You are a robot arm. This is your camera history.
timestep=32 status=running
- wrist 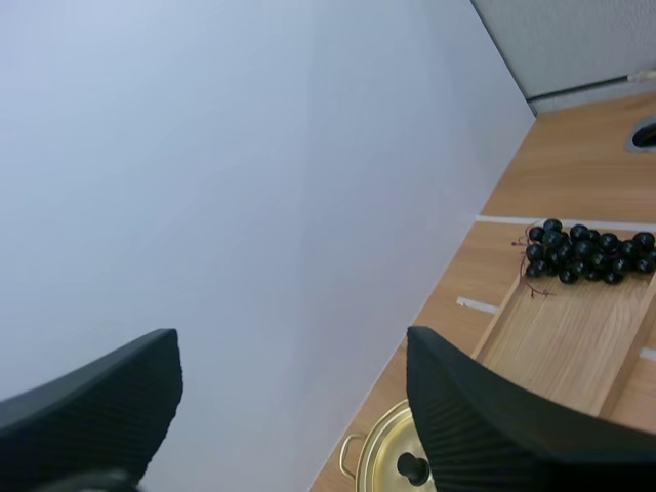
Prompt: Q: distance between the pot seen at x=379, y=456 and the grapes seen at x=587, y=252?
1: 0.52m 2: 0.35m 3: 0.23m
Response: 2

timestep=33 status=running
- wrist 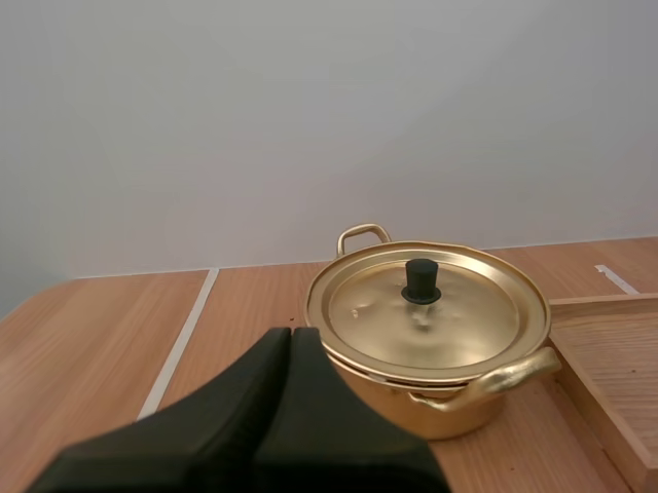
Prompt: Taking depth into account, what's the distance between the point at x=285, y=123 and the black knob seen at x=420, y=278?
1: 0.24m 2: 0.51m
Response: 1

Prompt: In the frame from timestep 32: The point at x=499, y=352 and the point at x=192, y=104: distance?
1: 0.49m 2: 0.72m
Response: 1

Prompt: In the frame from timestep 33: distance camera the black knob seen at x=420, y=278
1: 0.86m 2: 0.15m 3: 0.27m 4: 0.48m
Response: 3

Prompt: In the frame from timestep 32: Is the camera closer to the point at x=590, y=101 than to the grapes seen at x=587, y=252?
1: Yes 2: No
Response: 2

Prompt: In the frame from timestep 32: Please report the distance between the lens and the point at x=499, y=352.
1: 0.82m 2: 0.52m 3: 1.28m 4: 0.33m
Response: 2

